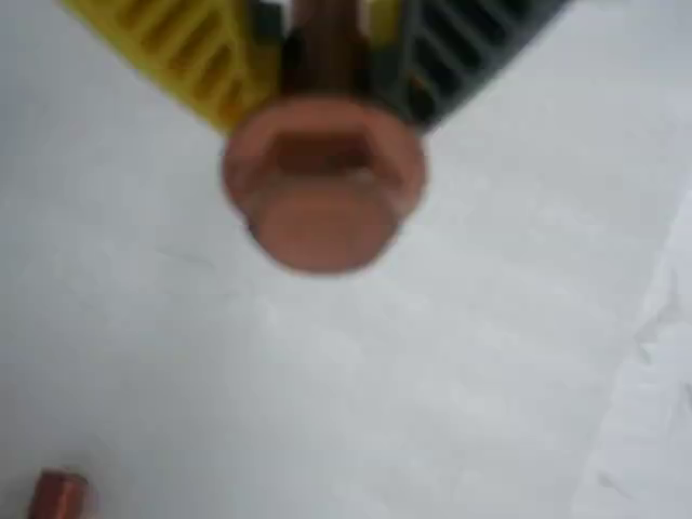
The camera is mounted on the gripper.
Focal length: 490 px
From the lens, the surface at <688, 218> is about 196 mm away.
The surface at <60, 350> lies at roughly 208 mm from the camera.
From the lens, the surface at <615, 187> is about 195 mm away.
